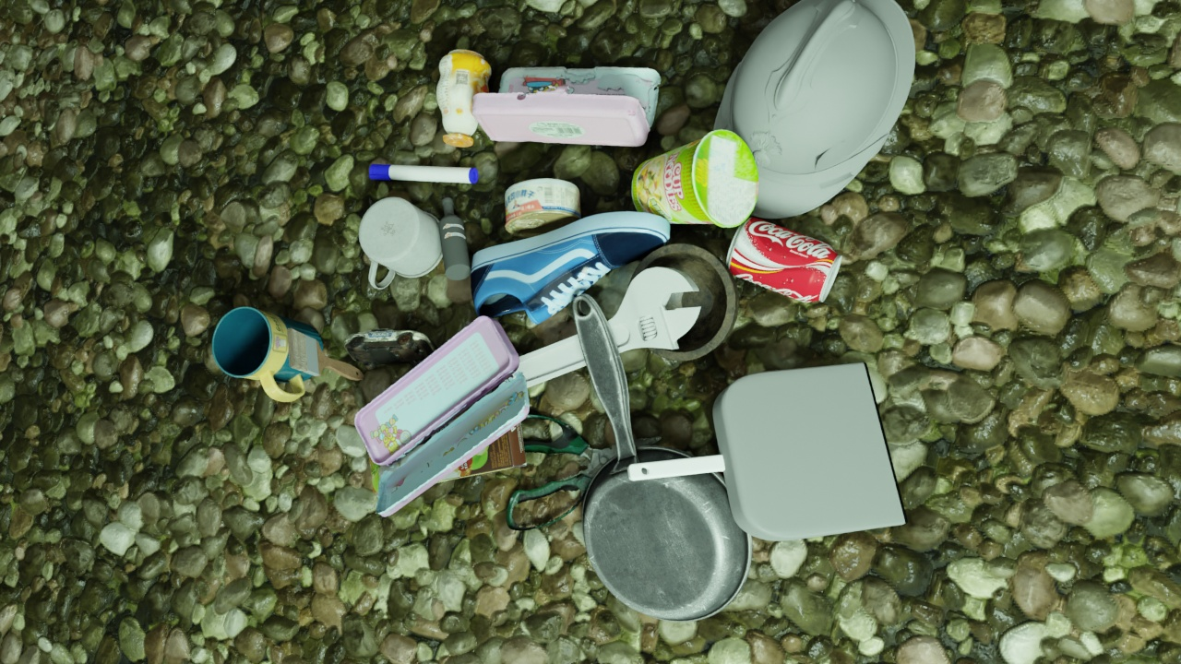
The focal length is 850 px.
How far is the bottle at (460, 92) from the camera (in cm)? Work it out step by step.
Edge pixels: (469, 49), (450, 145)
Actual size ≈ 11.7 cm
Apparent size = √((469 - 450)² + (145 - 49)²) = 98 px
Depth = focal length × actual size / apparent size = 850 × 11.7 / 98 = 101.5 cm
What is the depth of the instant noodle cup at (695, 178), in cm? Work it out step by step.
Edge pixels: (632, 178), (758, 178)
Actual size ≈ 13.2 cm
Apparent size = 758 - 632 = 126 px
Depth = focal length × actual size / apparent size = 850 × 13.2 / 126 = 89.0 cm
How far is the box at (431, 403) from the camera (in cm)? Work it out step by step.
Edge pixels: (373, 461), (517, 353)
Actual size ≈ 19.7 cm
Apparent size = √((517 - 373)² + (461 - 353)²) = 180 px
Depth = focal length × actual size / apparent size = 850 × 19.7 / 180 = 93.0 cm
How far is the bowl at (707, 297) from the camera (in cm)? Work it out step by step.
Edge pixels: (685, 243), (685, 361)
Actual size ≈ 12.5 cm
Apparent size = 361 - 243 = 118 px
Depth = focal length × actual size / apparent size = 850 × 12.5 / 118 = 90.0 cm
